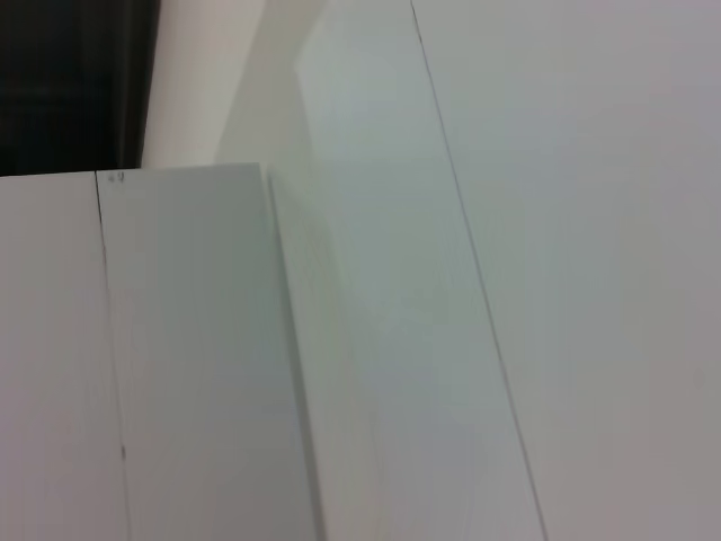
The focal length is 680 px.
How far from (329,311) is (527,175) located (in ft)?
1.931

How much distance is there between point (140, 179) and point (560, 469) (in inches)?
44.38

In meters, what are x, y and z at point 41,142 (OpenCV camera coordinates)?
(-1.838, -0.732, 3.873)

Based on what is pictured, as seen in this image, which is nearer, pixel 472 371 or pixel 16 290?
pixel 472 371

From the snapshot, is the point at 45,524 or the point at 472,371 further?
the point at 45,524

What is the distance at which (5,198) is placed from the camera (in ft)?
4.507

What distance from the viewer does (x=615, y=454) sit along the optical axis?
1.787 ft

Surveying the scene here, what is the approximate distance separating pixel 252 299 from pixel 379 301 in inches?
20.36

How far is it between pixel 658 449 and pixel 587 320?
112mm

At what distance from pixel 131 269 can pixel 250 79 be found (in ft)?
1.572

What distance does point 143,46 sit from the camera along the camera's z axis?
2.833m

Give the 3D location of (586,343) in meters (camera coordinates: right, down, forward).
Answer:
(0.180, 0.058, 0.565)

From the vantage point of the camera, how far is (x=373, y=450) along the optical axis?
100.7 cm

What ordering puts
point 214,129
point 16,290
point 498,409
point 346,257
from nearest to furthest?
point 498,409 → point 346,257 → point 16,290 → point 214,129

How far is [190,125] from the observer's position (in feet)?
7.035

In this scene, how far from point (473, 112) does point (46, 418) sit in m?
0.979

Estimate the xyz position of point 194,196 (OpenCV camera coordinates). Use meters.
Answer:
(-0.371, -0.162, 1.459)

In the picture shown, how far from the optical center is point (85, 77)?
3.573 m

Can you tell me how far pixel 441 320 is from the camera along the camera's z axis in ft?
2.589

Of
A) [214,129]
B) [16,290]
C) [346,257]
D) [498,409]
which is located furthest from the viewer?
[214,129]

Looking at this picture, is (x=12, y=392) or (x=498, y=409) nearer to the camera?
(x=498, y=409)

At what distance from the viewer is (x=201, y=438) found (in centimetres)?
128.7

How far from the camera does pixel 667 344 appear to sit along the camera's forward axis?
1.601 feet
